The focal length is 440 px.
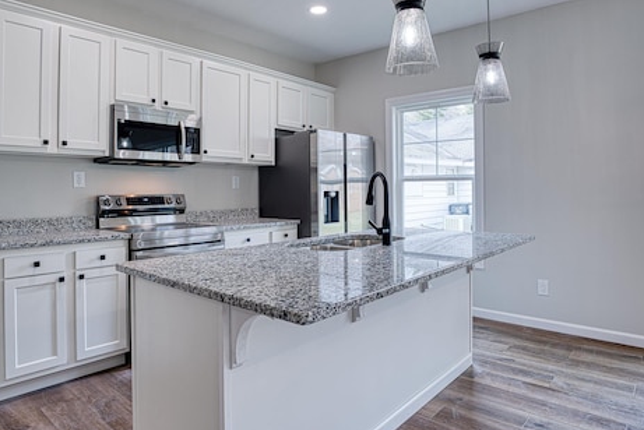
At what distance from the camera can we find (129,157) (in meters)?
3.11

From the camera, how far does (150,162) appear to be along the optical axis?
3.44 meters

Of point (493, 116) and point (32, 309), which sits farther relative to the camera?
point (493, 116)

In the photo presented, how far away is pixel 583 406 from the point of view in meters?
2.45

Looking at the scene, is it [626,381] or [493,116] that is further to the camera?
[493,116]

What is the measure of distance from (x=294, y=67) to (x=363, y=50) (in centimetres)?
81

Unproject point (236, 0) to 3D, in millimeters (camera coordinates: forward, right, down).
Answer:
(3308, -669, -1681)

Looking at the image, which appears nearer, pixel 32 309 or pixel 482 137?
pixel 32 309

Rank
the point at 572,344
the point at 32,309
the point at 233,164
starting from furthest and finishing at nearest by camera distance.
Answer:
1. the point at 233,164
2. the point at 572,344
3. the point at 32,309

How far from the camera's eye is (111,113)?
3030 mm

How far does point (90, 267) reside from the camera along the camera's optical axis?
2.71 m

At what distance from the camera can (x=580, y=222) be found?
3475 millimetres

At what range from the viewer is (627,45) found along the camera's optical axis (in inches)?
126

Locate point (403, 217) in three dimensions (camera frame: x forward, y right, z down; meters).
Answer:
(4.54, 0.83, 0.01)

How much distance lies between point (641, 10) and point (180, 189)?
12.5 feet

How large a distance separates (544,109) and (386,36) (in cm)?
161

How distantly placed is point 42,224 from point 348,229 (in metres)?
2.55

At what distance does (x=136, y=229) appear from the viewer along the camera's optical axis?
3005 millimetres

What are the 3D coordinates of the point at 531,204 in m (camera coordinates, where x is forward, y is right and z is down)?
(3.69, 1.74, -0.10)

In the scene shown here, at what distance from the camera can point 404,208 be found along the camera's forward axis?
4.54 m

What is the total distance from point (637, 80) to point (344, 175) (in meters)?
2.39

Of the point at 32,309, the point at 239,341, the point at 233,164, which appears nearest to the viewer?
the point at 239,341

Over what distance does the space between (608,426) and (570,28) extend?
282 centimetres
